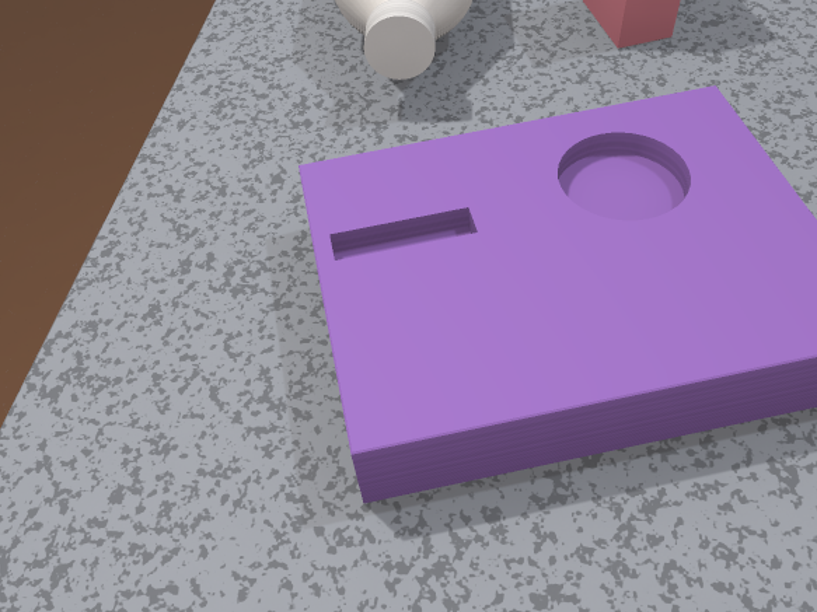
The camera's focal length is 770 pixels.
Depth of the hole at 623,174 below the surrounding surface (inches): 0.4in
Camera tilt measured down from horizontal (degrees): 51°
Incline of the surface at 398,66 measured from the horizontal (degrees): 90°
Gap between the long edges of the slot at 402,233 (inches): 0.5in
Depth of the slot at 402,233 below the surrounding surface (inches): 0.4in
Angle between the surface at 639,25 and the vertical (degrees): 0°
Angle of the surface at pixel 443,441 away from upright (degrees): 1°
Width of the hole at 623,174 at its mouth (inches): 1.8in
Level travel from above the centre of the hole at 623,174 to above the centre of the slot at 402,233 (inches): 3.2in
